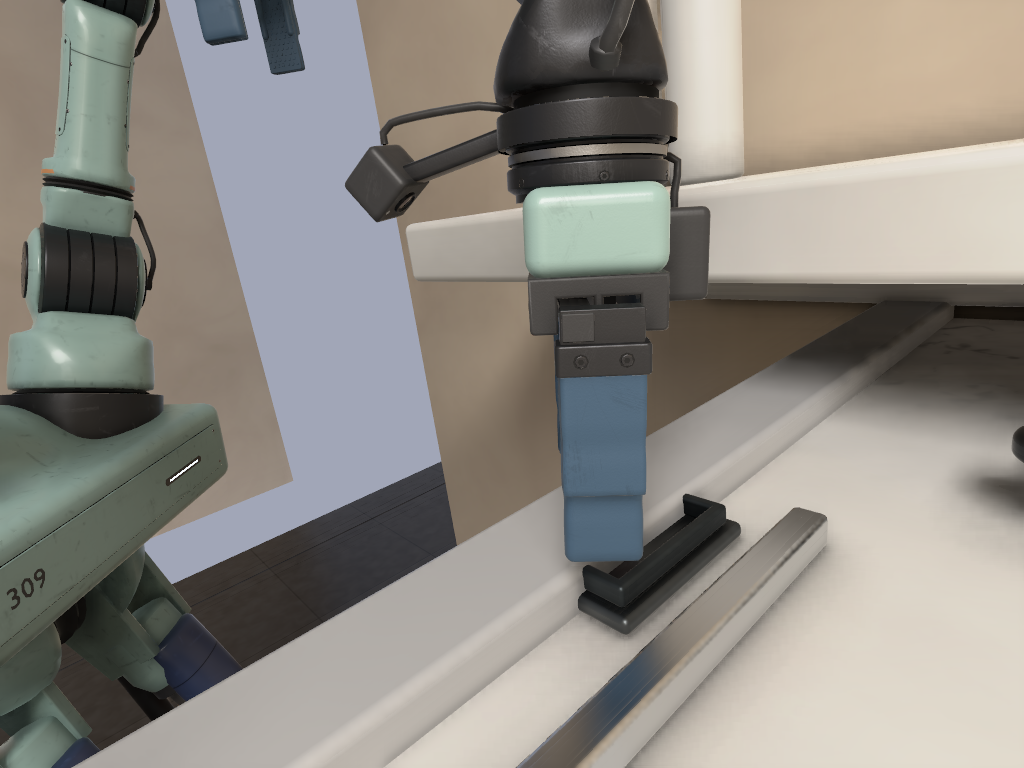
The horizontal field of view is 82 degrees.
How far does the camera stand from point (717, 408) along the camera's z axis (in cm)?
38.8

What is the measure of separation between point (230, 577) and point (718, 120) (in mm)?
2050

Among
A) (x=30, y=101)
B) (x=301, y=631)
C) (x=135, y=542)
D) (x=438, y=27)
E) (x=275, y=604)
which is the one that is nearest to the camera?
(x=135, y=542)

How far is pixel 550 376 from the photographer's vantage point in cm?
105.4

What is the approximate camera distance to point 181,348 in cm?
233.1

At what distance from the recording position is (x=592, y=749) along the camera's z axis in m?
0.167

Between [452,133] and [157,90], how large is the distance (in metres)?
1.746

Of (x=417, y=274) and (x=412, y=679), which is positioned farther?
(x=417, y=274)

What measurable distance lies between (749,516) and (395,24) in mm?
1125

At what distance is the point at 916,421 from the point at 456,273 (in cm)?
38.7

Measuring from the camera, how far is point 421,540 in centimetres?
205.5

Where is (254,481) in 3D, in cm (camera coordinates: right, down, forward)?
(-112.7, 42.7, 258.9)

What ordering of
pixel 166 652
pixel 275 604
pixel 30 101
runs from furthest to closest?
pixel 30 101, pixel 275 604, pixel 166 652

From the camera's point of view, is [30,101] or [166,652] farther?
[30,101]

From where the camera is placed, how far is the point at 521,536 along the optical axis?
0.890ft

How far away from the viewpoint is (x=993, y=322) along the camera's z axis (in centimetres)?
55.3

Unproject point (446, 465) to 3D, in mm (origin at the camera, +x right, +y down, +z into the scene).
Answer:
(-158, 197, 1426)

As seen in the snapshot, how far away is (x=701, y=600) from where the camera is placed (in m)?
0.220

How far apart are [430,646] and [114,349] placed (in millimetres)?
608

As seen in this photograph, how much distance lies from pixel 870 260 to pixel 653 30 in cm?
17.9

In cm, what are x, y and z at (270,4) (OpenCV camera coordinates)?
(-20.2, -31.8, 49.5)

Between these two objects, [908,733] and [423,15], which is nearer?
[908,733]

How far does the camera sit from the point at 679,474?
1.011ft
